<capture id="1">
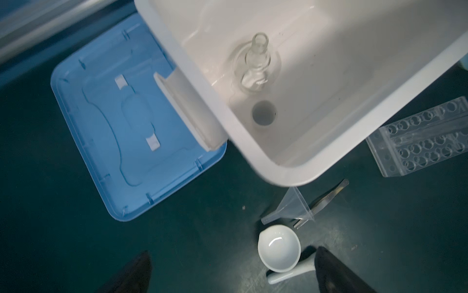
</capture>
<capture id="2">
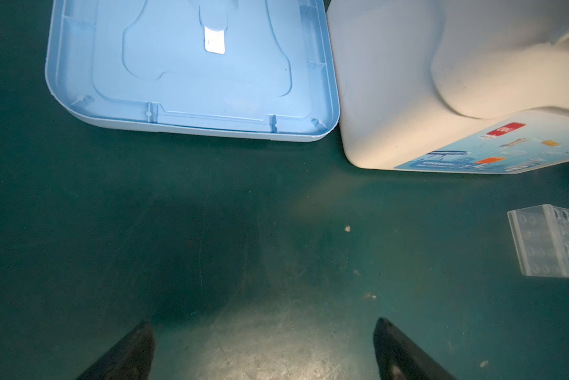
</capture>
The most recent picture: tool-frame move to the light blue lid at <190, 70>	left by 6.2 cm, then up by 9.1 cm, then forward by 16.0 cm
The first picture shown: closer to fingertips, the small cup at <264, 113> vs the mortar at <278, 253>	the mortar
